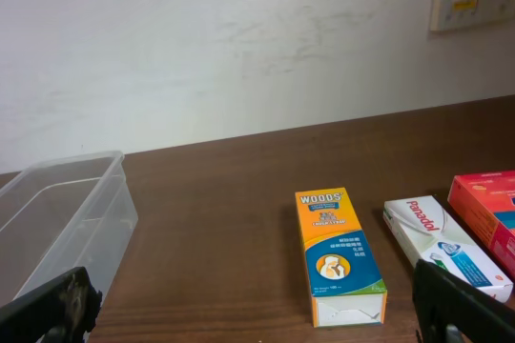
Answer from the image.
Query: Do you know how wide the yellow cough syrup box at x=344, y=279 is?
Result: 55 mm.
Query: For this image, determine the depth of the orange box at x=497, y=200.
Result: 292 mm.
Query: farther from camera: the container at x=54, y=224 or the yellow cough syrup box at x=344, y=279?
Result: The container.
